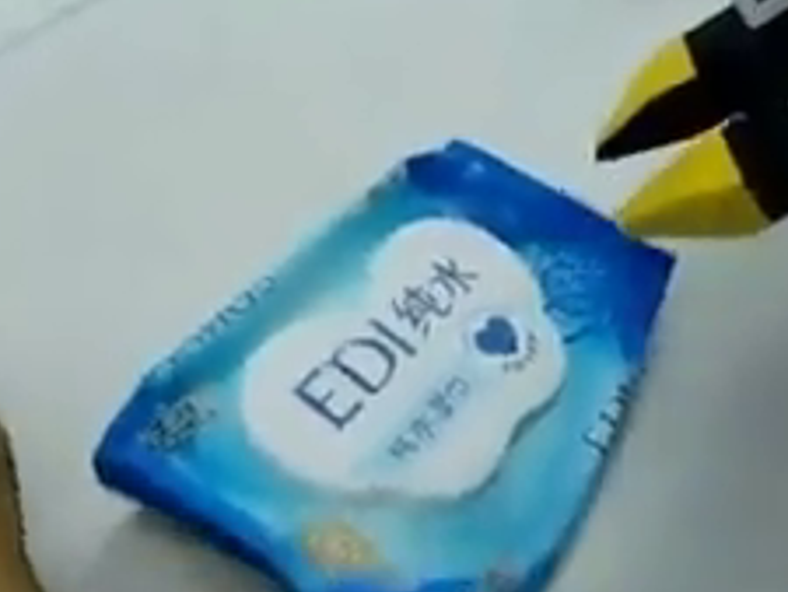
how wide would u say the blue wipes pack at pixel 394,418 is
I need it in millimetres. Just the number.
117
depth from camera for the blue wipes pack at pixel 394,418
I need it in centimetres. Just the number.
20
